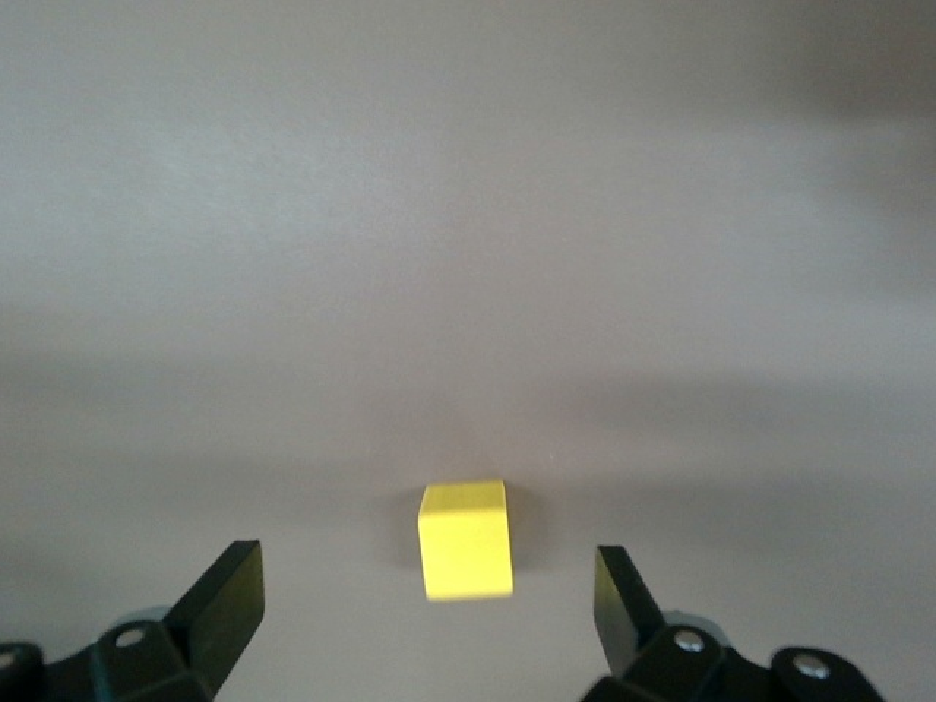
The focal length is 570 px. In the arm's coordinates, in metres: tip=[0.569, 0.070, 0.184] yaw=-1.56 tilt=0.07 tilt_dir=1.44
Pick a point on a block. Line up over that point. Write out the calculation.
Block: pixel (465, 540)
Where the gripper would land: (472, 416)
Offset right in the picture ≈ -0.001 m
Offset up in the picture ≈ -0.056 m
Picture right, in the arm's axes = (cos(yaw), sin(yaw)) = (cos(-1.56), sin(-1.56)) = (0.011, -1.000)
Picture up, in the arm's axes = (-sin(yaw), cos(yaw)) = (1.000, 0.011)
Move = offset right · picture right + offset up · picture up = -0.001 · (0.011, -1.000) + (-0.056) · (1.000, 0.011) = (-0.056, 0.000) m
Target = tip + move = (0.569, 0.070) + (-0.056, 0.000) = (0.513, 0.070) m
Length of the move = √((-0.056)² + 0.000²) = 0.056 m
Already lined up (within 0.02 m)? 0.056 ≥ 0.02, so no
